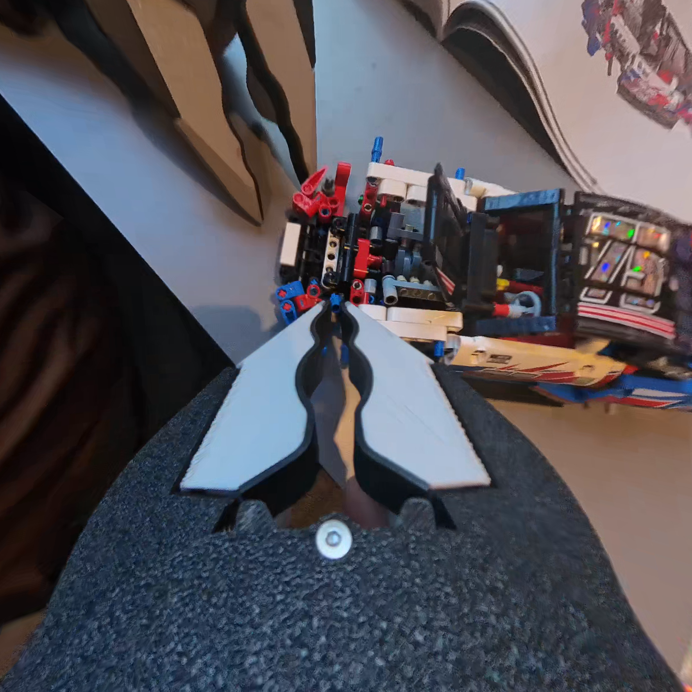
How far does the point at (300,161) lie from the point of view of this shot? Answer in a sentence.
The camera is separated from the point at (300,161) by 181mm.
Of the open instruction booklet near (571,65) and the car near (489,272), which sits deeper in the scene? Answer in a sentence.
Checking the open instruction booklet near (571,65) against the car near (489,272), the farther from the camera turns out to be the open instruction booklet.
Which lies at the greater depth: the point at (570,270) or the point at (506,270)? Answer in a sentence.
Looking at the point at (570,270) and the point at (506,270), the one further back is the point at (506,270).
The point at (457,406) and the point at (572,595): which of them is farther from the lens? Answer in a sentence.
Given the point at (457,406) and the point at (572,595), the farther one from the lens is the point at (457,406).
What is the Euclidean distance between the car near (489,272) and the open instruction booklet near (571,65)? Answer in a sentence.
The car near (489,272) and the open instruction booklet near (571,65) sit about 198mm from each other.
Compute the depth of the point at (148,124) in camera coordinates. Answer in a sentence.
The depth of the point at (148,124) is 193mm.
